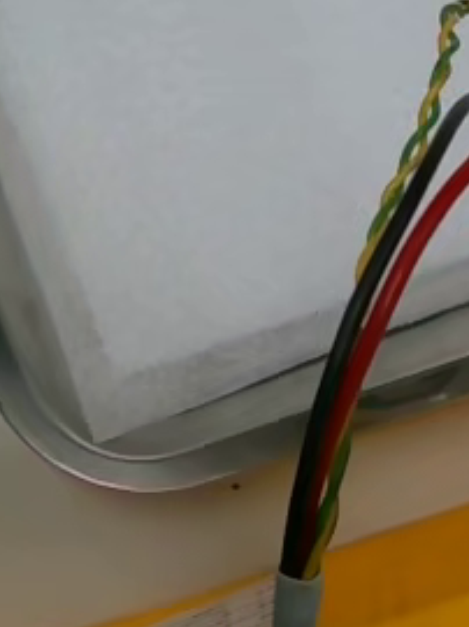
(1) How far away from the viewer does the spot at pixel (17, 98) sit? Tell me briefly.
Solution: Estimated at 0.229 meters.
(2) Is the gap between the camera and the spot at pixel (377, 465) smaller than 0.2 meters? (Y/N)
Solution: N
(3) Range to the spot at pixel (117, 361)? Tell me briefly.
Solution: I'd say 0.243 meters.
